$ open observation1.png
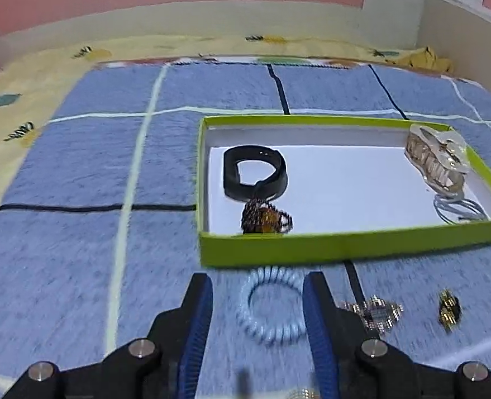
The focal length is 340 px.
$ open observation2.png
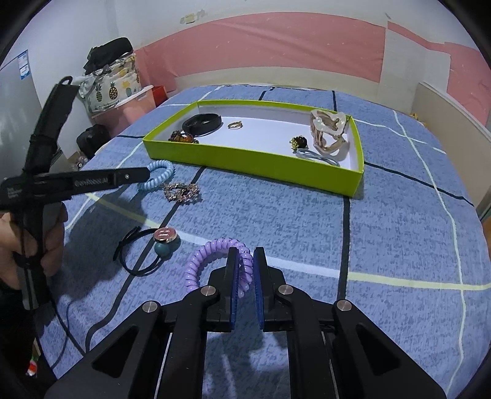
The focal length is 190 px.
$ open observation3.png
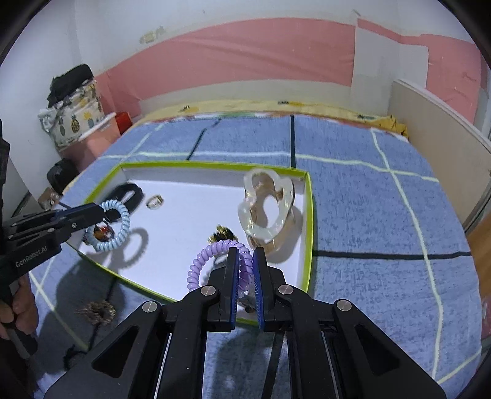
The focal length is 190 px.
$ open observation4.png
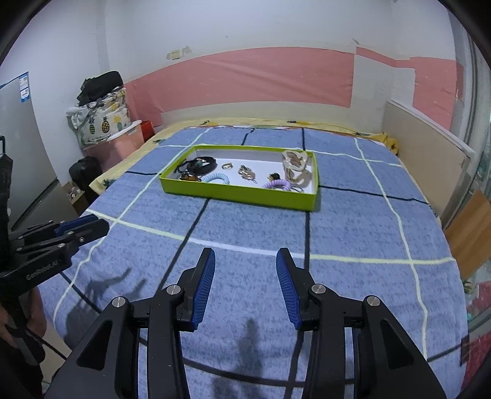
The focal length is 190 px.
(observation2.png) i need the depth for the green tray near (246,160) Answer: Approx. 18.8 centimetres.
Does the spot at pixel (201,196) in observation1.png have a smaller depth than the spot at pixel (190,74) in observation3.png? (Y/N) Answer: Y.
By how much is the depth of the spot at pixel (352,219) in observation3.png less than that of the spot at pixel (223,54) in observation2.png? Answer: 95.5 centimetres.
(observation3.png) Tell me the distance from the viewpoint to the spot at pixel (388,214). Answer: Approx. 17.8 centimetres.
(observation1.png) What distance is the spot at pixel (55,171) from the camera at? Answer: Approx. 29.8 centimetres.
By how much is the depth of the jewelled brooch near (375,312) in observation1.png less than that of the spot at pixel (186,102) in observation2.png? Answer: 21.0 centimetres.
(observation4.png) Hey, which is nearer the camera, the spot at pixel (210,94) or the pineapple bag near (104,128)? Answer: The pineapple bag near (104,128).
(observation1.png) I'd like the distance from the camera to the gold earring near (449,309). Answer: Approx. 19.4 centimetres.
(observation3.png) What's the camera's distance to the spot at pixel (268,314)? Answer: Approx. 6.7 centimetres.
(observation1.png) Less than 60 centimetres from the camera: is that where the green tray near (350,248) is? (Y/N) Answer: Y.
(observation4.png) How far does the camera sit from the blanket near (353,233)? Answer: Approx. 23.9 centimetres.
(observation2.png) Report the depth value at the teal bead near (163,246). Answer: Approx. 14.1 centimetres.
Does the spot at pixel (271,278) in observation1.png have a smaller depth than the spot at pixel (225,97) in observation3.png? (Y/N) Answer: Y.
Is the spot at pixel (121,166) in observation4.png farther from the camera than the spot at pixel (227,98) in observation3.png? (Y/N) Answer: N.
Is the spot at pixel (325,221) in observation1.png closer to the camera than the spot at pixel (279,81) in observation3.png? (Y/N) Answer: Y.
